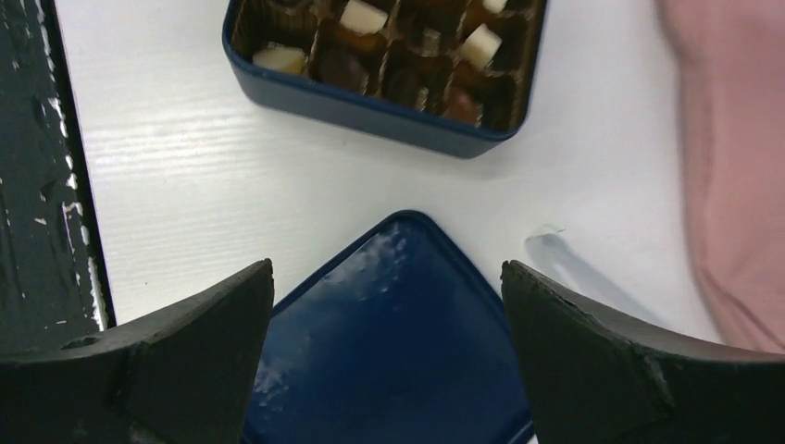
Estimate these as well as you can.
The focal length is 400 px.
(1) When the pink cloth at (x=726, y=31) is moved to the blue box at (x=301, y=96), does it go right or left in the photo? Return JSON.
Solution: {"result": "left"}
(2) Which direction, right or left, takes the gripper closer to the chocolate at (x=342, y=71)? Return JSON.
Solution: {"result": "left"}
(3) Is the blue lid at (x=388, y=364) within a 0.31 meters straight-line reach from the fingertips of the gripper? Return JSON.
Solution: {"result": true}
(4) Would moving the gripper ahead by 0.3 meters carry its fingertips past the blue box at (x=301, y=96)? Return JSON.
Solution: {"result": true}
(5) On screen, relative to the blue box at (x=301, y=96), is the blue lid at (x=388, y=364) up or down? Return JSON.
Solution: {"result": "down"}
